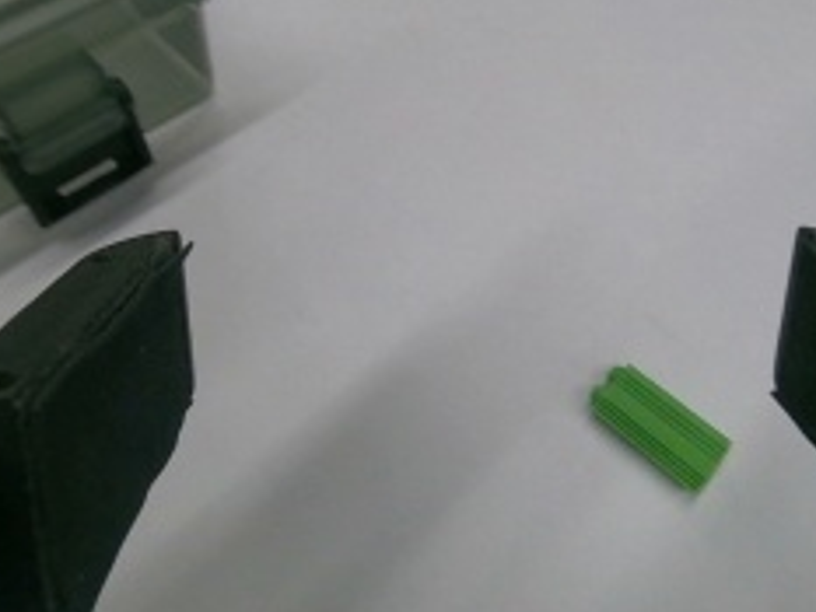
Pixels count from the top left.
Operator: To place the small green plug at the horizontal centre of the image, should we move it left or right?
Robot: left
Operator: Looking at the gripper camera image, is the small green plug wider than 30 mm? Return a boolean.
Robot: false
